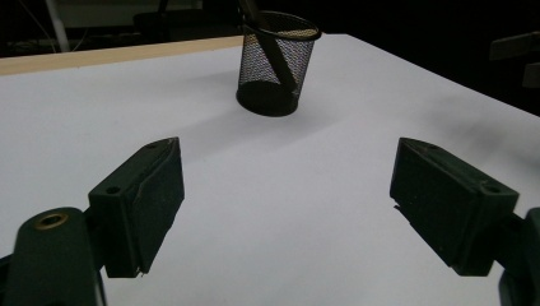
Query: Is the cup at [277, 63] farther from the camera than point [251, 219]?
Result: Yep
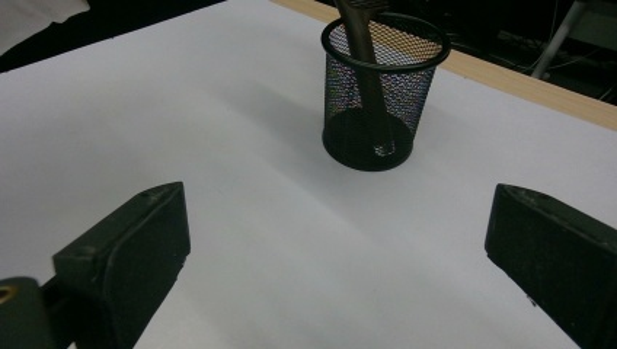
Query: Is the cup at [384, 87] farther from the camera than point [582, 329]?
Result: Yep
